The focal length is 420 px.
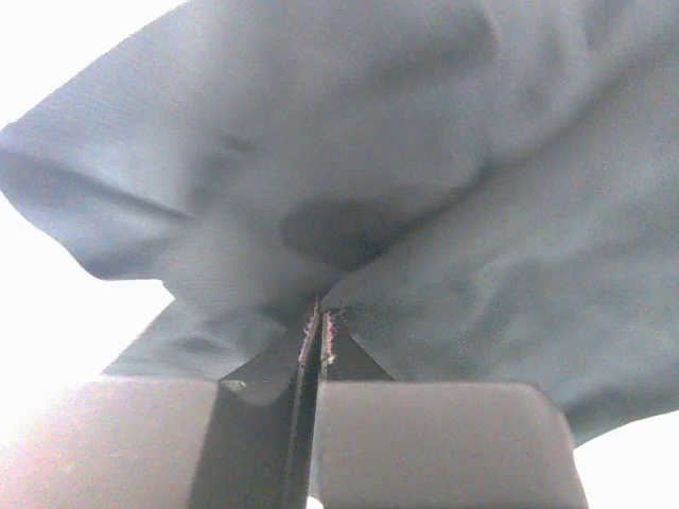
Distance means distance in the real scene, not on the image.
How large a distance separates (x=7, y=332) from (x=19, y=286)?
0.027 metres

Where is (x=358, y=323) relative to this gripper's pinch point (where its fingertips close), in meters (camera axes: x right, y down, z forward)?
(0.014, 0.010, 0.020)

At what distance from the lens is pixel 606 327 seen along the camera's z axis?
0.214 meters

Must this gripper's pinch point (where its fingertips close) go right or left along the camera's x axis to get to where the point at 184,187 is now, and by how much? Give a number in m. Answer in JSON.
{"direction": "left", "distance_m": 0.044}

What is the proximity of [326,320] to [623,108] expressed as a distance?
12.0cm

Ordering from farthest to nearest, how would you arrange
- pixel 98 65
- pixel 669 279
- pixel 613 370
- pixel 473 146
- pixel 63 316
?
1. pixel 613 370
2. pixel 669 279
3. pixel 63 316
4. pixel 473 146
5. pixel 98 65

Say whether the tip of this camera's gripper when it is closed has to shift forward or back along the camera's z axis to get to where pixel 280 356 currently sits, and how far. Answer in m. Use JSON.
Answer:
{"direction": "back", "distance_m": 0.058}

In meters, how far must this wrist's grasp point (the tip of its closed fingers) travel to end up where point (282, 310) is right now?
0.021

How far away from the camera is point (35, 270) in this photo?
0.509ft

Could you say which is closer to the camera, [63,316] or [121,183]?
[121,183]

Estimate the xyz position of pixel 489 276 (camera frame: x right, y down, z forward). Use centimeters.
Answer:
(6.1, 0.7, 16.9)

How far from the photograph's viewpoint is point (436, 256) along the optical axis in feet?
0.499

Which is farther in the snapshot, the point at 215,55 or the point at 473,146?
the point at 473,146

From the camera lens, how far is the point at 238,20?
108 millimetres

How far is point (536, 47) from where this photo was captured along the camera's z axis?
122 mm

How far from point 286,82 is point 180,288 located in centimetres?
8.5

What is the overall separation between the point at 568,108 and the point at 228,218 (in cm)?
11.8

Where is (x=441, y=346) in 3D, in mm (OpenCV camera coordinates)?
(47, 40, 190)

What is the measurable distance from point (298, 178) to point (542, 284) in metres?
0.120

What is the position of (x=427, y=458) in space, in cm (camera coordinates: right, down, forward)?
(0.6, 1.4, 3.0)

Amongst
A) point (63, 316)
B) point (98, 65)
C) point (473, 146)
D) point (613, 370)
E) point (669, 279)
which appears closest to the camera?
point (98, 65)

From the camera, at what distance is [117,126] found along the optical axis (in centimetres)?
11.9

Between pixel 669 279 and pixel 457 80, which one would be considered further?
pixel 669 279

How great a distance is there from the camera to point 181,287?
0.156 m

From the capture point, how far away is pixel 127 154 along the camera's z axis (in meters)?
0.124

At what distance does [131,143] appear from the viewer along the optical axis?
0.122 meters

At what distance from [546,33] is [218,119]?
0.099 metres
